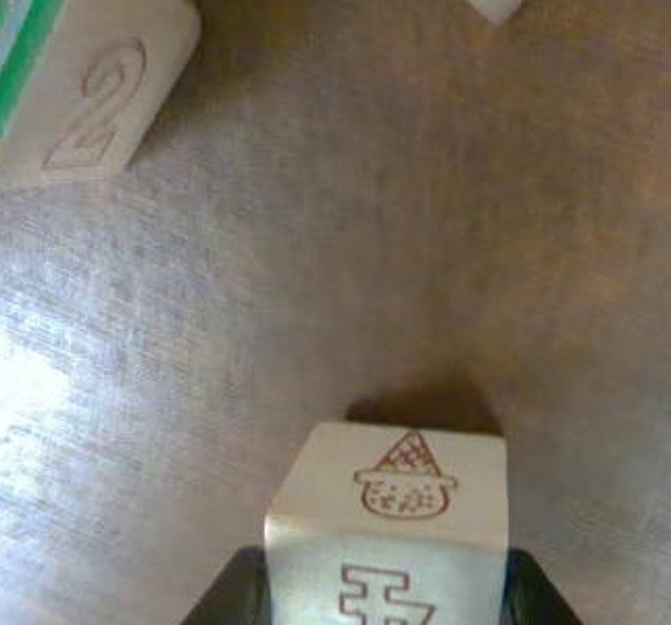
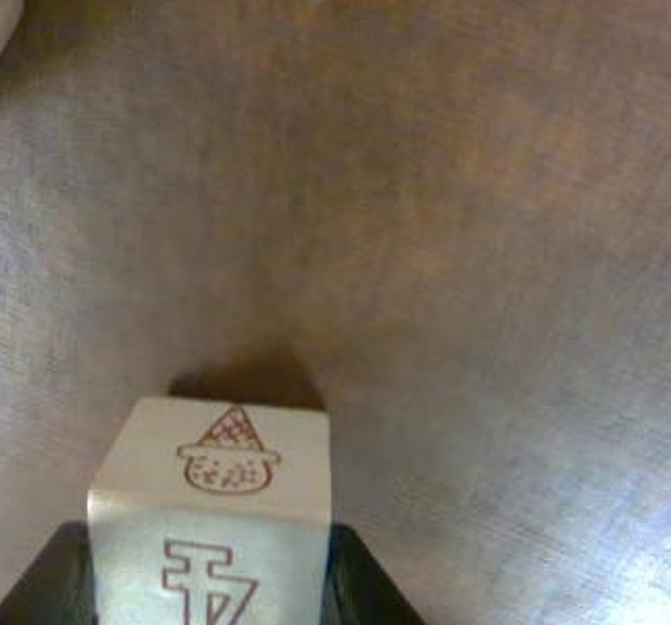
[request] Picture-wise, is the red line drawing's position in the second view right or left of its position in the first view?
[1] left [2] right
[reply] 1
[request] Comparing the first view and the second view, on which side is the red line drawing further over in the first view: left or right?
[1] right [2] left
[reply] 1
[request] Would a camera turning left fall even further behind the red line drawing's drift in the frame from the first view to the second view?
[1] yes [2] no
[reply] 2
